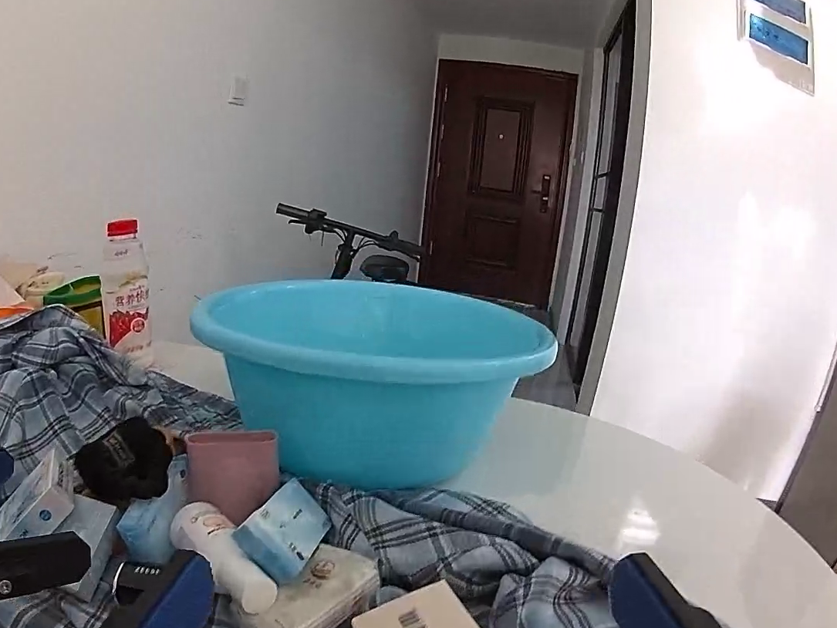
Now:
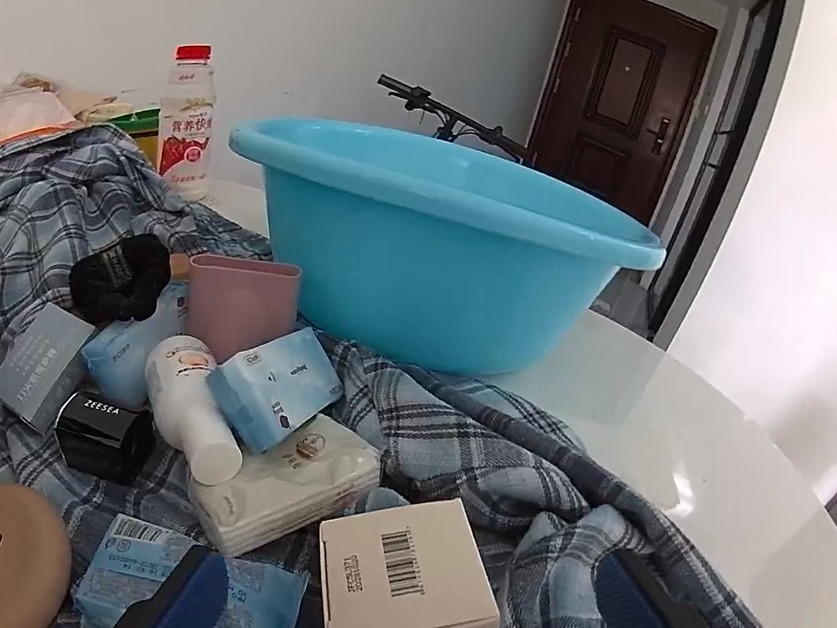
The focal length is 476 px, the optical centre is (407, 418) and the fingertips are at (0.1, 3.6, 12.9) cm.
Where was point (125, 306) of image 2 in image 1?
[144, 488]
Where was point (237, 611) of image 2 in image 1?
out of view
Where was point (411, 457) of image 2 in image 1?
[399, 560]
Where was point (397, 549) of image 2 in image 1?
[411, 622]
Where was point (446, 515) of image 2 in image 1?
[438, 592]
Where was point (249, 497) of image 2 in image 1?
[292, 615]
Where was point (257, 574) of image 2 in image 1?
out of view
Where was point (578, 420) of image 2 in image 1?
[522, 497]
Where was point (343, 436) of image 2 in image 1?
[345, 556]
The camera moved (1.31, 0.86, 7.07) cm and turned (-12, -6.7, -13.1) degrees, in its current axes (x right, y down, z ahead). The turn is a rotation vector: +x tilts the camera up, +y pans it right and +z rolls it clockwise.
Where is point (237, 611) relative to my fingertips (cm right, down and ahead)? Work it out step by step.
Match in image 1: out of view, so can't triangulate
Depth ≈ 14.1 cm
Right of the camera ≈ -5.6 cm
Down from the camera ≈ 6.4 cm
From the fingertips = (right, down, depth) - fingertips = (-5.6, 6.4, 14.1) - (0.1, 3.6, 12.9) = (-5.7, 2.8, 1.2) cm
Between the fingers? no
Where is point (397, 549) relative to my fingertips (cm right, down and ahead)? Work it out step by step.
Match in image 1: (411, 622)
Lens distortion: too large to triangulate
Depth ≈ 14.8 cm
Right of the camera = (x - centre x) · depth / focal length = (397 - 407) · 14.8 / 476 = -0.3 cm
Down from the camera = (y - centre y) · depth / focal length = (549 - 418) · 14.8 / 476 = 4.1 cm
From the fingertips = (right, down, depth) - fingertips = (-0.3, 4.1, 14.8) - (0.1, 3.6, 12.9) = (-0.4, 0.5, 1.9) cm
Between the fingers? no
